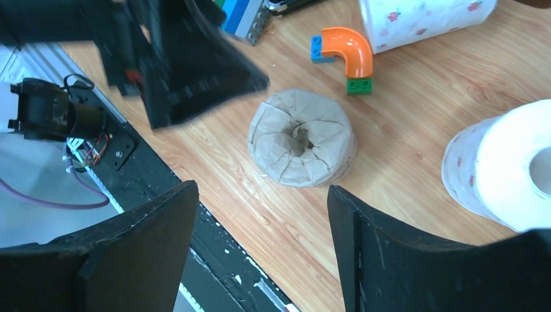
[request] Pulled directly away from the camera, would the dotted white roll at (496, 164) lead the way ahead of the orange curved brick at (345, 43)?
[reply] no
[request] Interpolating halfway from the tan paper-wrapped roll at (303, 143) toward the dotted white roll at (496, 164), is the new point to the right or left of where you started?
[reply] right
[request] To drag a selection box from the center of the tan paper-wrapped roll at (303, 143) to the center of the orange curved brick at (345, 43) in top-origin pixel coordinates, would the y displacement be positive or negative?
[reply] negative
[request] Facing the camera, which way do I nudge the dotted white roll at (496, 164) so it gets nearer the tan paper-wrapped roll at (303, 143), my right or left?
[reply] right
[request] In a depth image where larger numbers mean farther from the camera, which would have the smaller value, the dotted white roll at (496, 164) or the orange curved brick at (345, 43)?
[reply] the dotted white roll
[request] If the picture were mirrored top-to-bottom, would the orange curved brick at (345, 43) then sit nearer the top edge than the dotted white roll at (496, 164)?
[reply] no
